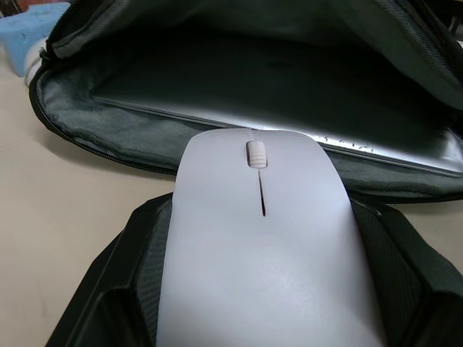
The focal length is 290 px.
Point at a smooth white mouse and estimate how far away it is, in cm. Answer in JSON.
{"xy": [278, 278], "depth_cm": 6.9}
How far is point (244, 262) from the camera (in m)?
0.070
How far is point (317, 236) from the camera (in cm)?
7.6
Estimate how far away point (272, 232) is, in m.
0.076
